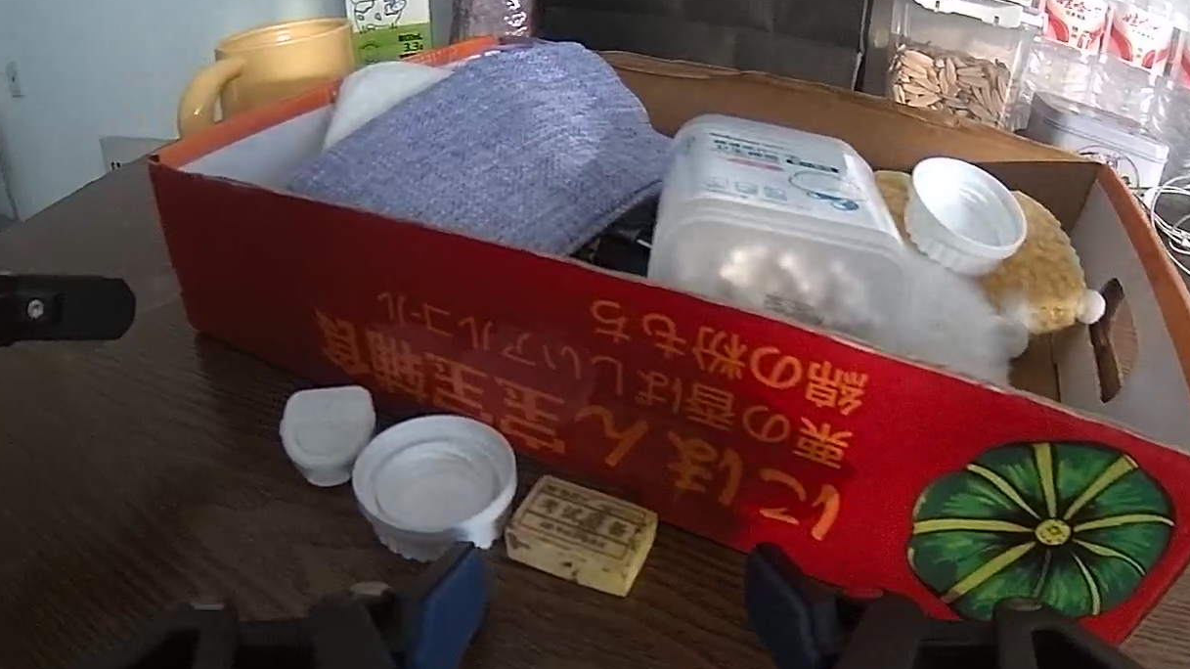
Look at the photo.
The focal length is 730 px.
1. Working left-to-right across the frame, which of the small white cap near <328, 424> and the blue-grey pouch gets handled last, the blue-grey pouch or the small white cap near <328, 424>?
the blue-grey pouch
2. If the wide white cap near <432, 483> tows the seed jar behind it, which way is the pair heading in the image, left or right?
left
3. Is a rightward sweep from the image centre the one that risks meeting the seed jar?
yes
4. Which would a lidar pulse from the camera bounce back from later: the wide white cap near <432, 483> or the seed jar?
the seed jar
